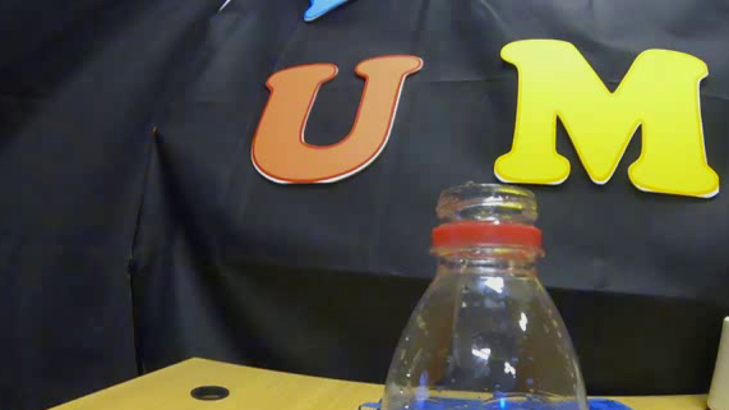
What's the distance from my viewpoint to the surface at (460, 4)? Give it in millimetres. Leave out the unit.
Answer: 671
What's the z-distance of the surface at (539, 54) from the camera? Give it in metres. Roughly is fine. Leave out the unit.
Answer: 0.57
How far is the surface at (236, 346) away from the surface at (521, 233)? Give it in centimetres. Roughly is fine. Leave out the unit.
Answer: 66
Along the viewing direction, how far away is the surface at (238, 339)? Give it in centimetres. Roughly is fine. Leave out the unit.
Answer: 63
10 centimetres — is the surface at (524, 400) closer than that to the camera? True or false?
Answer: true
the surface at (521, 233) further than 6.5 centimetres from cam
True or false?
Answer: true
